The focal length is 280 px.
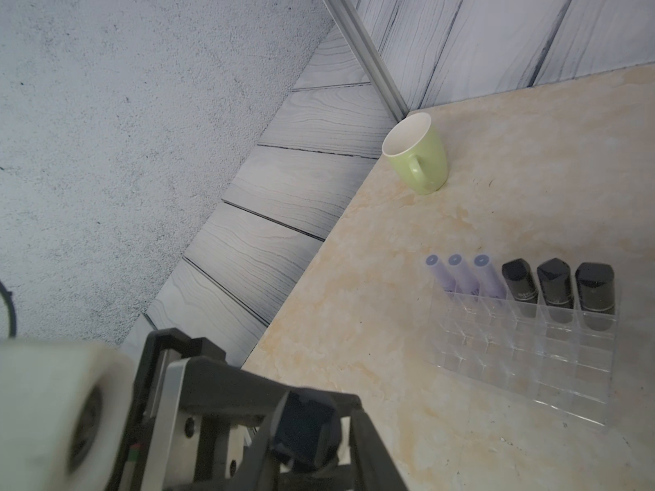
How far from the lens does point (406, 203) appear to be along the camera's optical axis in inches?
19.68

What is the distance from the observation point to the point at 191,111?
0.475 meters

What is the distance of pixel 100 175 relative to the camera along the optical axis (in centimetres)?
41.8

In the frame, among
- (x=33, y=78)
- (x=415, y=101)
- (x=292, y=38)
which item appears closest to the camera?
(x=33, y=78)

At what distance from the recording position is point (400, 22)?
52.5 cm

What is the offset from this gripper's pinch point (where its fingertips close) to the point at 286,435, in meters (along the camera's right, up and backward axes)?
(-0.007, 0.005, 0.017)

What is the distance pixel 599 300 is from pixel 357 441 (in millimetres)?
243

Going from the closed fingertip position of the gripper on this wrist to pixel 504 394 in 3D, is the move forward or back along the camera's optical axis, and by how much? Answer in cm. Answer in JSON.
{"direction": "forward", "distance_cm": 18.2}

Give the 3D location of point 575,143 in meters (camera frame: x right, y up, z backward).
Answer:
(0.310, 0.119, -0.370)

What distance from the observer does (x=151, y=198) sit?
46.6 centimetres

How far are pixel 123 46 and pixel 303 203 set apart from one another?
1.236ft

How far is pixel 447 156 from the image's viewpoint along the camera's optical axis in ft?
1.645

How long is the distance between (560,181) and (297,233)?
444 mm

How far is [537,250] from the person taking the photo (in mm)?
328

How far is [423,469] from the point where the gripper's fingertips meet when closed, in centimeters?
26.9

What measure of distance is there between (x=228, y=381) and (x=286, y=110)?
1.812ft

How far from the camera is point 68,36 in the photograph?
36.9cm

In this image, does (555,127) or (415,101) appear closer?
(555,127)

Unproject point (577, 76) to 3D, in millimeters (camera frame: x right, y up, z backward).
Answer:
(356, 225, -428)

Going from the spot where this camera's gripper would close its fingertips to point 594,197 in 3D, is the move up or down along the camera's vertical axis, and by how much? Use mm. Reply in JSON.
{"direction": "up", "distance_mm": 104}

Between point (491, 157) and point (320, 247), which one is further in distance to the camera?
point (320, 247)

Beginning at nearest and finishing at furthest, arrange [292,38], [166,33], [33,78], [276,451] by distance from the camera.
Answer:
1. [276,451]
2. [33,78]
3. [166,33]
4. [292,38]

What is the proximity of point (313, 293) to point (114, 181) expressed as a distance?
379 millimetres

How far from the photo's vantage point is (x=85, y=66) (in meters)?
0.384

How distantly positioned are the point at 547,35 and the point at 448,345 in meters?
0.423

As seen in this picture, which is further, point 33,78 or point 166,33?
point 166,33

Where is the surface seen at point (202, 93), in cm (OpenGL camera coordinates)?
(-21.7, 24.3, -48.0)
